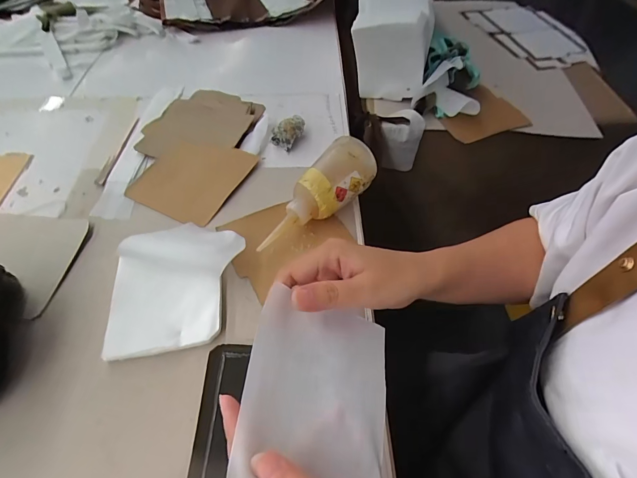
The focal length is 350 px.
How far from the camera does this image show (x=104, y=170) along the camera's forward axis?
0.475 metres

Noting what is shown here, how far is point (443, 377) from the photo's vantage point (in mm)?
460

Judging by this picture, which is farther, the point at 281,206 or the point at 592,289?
the point at 281,206

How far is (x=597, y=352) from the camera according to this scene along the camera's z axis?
0.775 ft

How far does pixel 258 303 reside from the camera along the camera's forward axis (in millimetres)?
367

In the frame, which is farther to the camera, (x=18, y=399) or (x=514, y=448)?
(x=18, y=399)

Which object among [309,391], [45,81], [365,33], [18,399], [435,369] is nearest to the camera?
[309,391]

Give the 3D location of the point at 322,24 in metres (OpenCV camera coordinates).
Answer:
(0.009, -0.444, 0.736)

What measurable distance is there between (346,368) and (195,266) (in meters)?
0.192

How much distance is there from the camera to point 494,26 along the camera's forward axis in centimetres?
83.8

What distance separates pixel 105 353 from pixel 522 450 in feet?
1.186

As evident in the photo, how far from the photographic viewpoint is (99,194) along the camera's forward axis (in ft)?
1.479

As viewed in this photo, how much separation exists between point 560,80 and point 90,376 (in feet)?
2.976

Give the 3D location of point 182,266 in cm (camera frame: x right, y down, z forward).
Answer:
(-14.2, 2.9, 36.9)

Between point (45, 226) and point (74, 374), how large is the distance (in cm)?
20.0

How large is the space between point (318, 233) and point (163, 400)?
22.8 cm

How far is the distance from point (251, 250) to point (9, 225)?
0.299 meters

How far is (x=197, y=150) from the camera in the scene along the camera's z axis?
1.624 ft

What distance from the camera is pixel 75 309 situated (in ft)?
1.191

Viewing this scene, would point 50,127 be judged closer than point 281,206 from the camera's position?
No

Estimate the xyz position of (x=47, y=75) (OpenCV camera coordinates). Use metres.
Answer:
(-0.460, -0.277, 0.602)

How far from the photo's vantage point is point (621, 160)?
10.02 inches

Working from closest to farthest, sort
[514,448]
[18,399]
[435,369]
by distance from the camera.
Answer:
[514,448] → [18,399] → [435,369]
